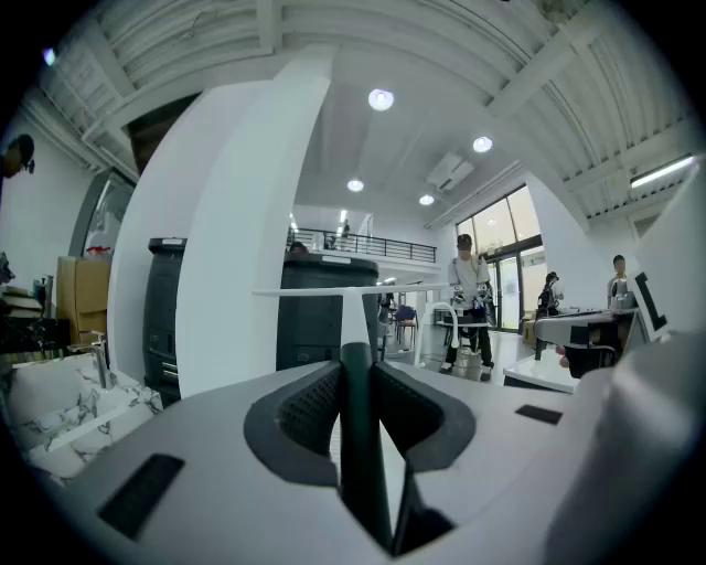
1. Give the 3D distance separating the squeegee seen at (353, 319) and the spot at pixel (372, 129).
A) 2.74m
B) 1.41m
C) 5.30m
D) 10.25m
C) 5.30m
2. Can you measure the spot at pixel (485, 226) to the spot at pixel (494, 187)?
A) 1.47m
B) 0.73m
C) 2.98m
A) 1.47m
3. Is the squeegee seen at (353, 319) or the spot at pixel (494, 187) the nearer one?
A) the squeegee seen at (353, 319)
B) the spot at pixel (494, 187)
A) the squeegee seen at (353, 319)
4. The spot at pixel (276, 227): less than 0.8m from camera?
A) Yes
B) No
A) Yes
5. Tell me the distance from the viewpoint to the spot at pixel (320, 153).
A) 1.11m
B) 4.30m
C) 2.19m
B) 4.30m
6. How much more distant than the spot at pixel (372, 129) is the spot at pixel (392, 206)?
A) 4.78m
B) 2.61m
B) 2.61m
7. What distance is the spot at pixel (238, 280) from the camera at?
A) 0.90m
B) 0.32m
C) 1.50m
D) 0.54m
B) 0.32m
